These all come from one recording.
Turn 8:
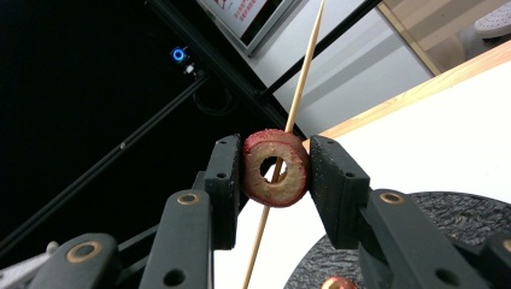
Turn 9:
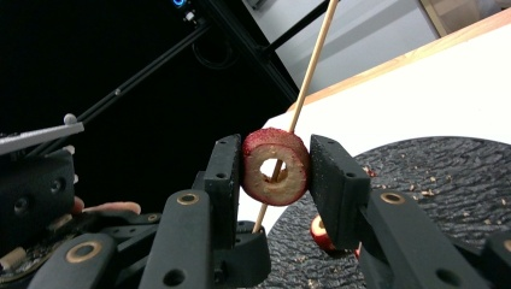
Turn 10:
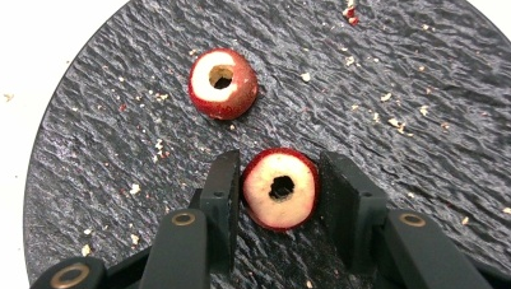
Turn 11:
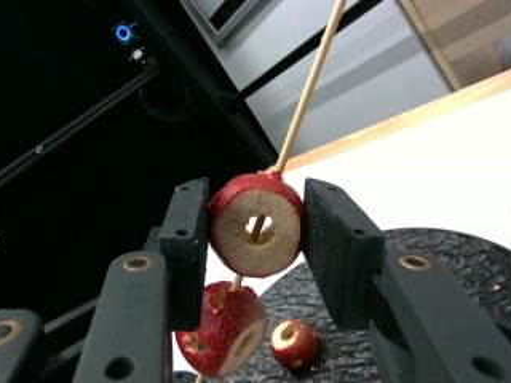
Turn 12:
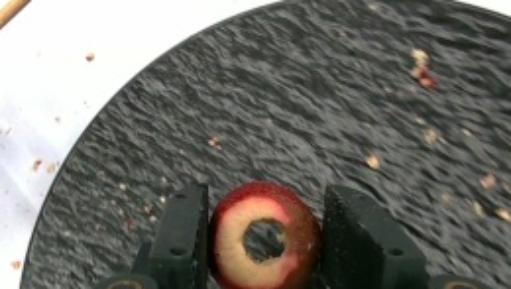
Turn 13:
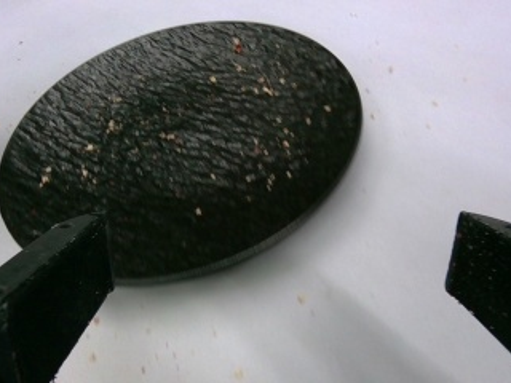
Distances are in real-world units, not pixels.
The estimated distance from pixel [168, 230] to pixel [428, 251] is 0.4ft.
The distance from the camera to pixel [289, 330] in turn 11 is 0.7ft.
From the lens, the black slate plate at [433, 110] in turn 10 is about 0.4ft away.
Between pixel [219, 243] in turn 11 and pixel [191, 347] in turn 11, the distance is 0.1ft.
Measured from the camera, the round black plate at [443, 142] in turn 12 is 0.5ft away.
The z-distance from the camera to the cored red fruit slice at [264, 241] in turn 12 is 0.4ft.
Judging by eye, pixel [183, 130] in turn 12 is 0.5ft from the camera.
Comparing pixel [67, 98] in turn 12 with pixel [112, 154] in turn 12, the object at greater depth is pixel [67, 98] in turn 12.
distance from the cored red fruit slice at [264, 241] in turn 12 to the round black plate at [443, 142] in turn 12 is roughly 0.2ft
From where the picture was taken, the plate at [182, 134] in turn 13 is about 0.7ft away.
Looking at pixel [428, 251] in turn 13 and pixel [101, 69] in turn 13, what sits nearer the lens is pixel [428, 251] in turn 13.
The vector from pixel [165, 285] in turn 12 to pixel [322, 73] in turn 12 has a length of 0.3ft.
